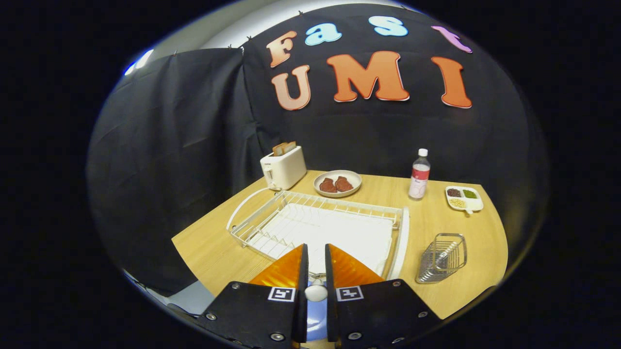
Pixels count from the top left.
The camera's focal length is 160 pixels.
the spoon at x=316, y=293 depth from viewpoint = 71 millimetres
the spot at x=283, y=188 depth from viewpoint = 632 millimetres
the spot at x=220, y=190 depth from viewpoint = 897 millimetres
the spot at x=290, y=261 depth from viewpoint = 110 millimetres
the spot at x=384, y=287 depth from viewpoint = 62 millimetres
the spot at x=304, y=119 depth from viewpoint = 800 millimetres
